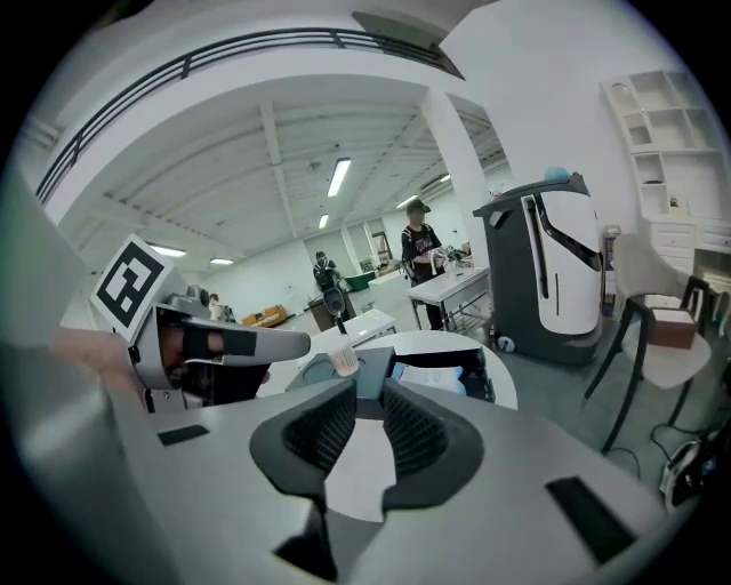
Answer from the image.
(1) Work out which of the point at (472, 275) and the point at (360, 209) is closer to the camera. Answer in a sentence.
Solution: The point at (472, 275) is nearer.
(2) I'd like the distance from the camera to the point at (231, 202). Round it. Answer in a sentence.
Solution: It's 2.2 m away.
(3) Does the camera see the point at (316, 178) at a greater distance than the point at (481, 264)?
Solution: yep
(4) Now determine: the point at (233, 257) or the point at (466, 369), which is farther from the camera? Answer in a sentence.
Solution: The point at (233, 257) sits farther back.
